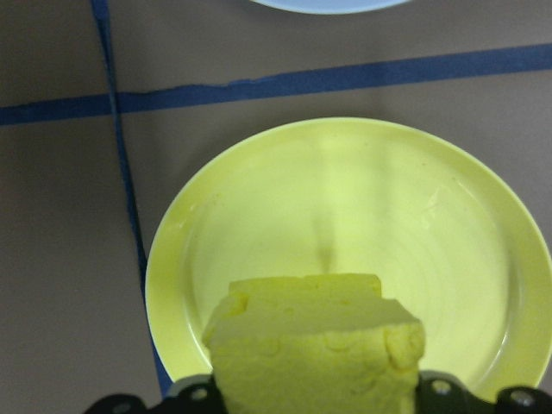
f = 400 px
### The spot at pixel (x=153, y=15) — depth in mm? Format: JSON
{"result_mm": 186}

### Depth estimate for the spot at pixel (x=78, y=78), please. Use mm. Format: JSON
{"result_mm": 202}

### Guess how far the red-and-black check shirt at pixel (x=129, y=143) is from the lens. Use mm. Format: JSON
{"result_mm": null}

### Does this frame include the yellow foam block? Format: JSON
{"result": true}

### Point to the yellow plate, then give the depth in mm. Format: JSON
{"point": [354, 250], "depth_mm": 199}

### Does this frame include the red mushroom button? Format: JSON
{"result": false}

